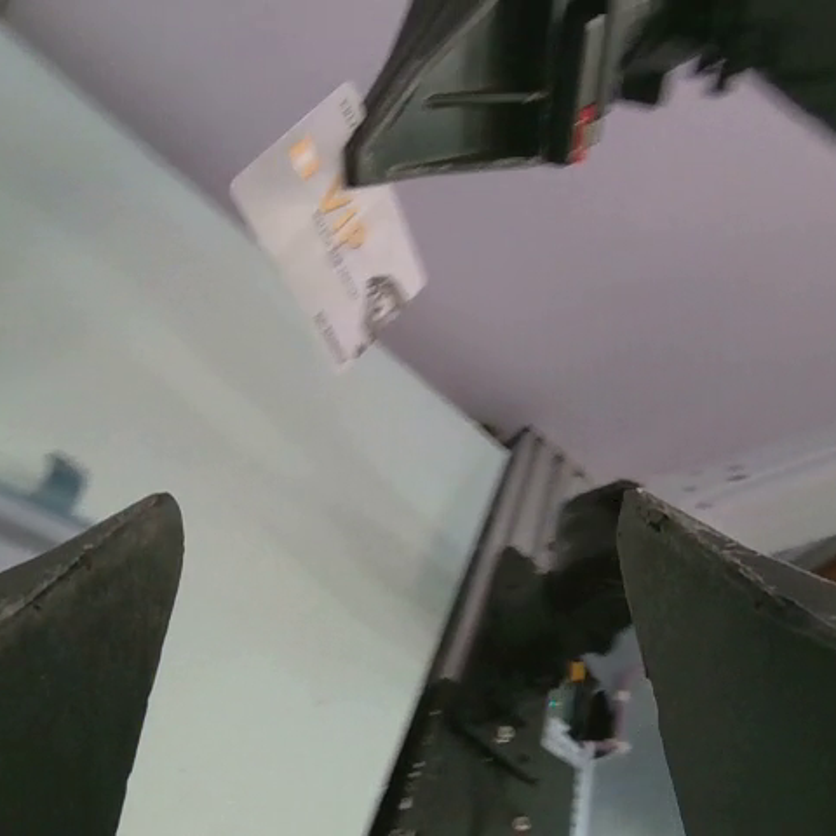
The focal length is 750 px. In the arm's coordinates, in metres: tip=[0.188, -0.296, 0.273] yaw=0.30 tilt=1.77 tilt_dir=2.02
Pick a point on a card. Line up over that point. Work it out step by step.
Card: at (328, 227)
Where the gripper would land: below the picture
Gap right in the picture ≈ -0.024 m
Gap up in the picture ≈ 0.127 m
Picture right, in the arm's axes = (cos(yaw), sin(yaw)) = (cos(0.30), sin(0.30)) = (0.955, 0.296)
Picture up, in the arm's axes = (-sin(yaw), cos(yaw)) = (-0.296, 0.955)
Move = gap right × picture right + gap up × picture up = -0.024 × (0.955, 0.296) + 0.127 × (-0.296, 0.955) = (-0.061, 0.114) m
New position = tip + move = (0.188, -0.296) + (-0.061, 0.114) = (0.127, -0.182) m
Distance to move = √((-0.061)² + 0.114²) = 0.129 m
Lined up to begin with (within 0.02 m)? 0.129 ≥ 0.02, so no
